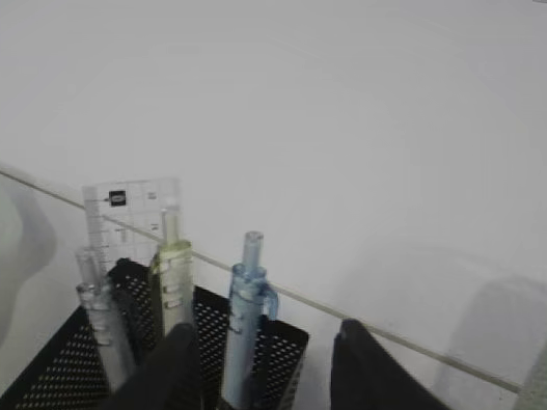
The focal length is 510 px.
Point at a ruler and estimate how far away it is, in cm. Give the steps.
Location: (119, 208)
Edge pixels: (118, 183), (130, 258)
Size in pixels = √((130 − 118)² + (258 − 183)²) = 76 px
Real size ≈ 2.5 cm
Distance from the camera = focal length × real size / size in pixels = 510 × 2.5 / 76 = 16.8 cm
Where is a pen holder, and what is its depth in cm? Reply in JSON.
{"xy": [62, 384], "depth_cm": 16.5}
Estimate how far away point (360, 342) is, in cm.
10.4
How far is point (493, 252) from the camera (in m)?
0.34
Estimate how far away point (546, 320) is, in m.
0.31
